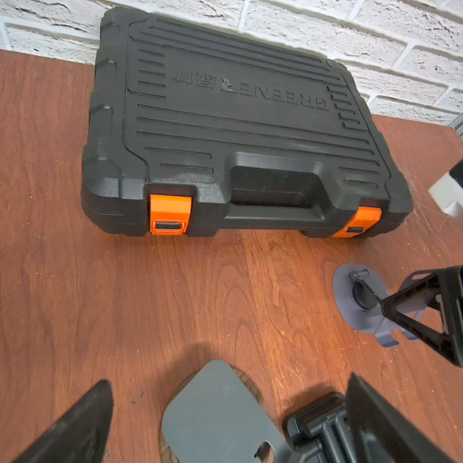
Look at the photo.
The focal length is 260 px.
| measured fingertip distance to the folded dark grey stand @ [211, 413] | 132mm. |
